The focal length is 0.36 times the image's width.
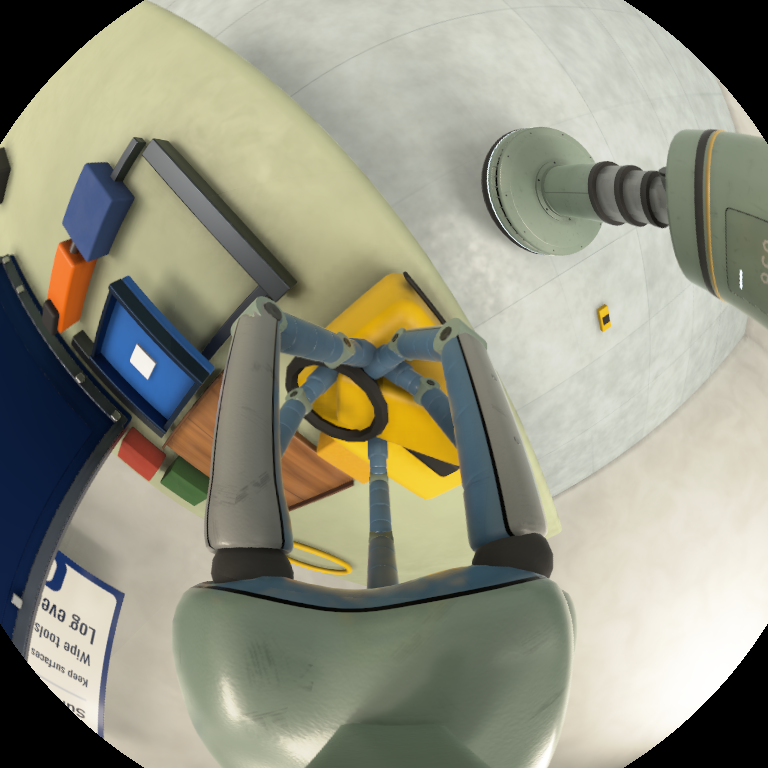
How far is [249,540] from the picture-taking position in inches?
1.34

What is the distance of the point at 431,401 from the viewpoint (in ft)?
0.469

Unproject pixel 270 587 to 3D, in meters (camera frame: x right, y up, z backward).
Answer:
(-0.015, -0.027, -0.027)

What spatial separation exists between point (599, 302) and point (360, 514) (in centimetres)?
140.1

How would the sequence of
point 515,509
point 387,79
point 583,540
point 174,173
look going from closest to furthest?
point 515,509
point 174,173
point 387,79
point 583,540

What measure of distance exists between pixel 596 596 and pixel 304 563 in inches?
87.18

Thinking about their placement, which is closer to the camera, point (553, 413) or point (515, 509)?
point (515, 509)

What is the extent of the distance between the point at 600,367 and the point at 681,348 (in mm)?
1011

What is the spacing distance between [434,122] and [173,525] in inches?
90.07

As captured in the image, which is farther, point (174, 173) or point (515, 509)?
point (174, 173)

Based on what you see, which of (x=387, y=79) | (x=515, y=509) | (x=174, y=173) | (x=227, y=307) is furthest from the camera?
(x=387, y=79)

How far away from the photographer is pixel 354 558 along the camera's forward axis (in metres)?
0.733

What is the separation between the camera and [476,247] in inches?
35.80

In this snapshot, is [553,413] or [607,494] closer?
[553,413]

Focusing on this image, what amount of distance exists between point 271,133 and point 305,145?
42mm

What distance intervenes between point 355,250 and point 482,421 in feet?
0.833

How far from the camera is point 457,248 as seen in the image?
0.914 meters

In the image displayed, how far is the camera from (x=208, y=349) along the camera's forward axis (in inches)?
11.52

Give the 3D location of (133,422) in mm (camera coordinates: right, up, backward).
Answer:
(-513, -79, -388)

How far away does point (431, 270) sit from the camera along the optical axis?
0.910 feet

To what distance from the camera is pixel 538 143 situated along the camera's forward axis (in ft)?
1.538

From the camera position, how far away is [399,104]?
586 mm

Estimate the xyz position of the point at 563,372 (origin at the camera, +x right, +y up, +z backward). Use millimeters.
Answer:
(970, 62, -1255)
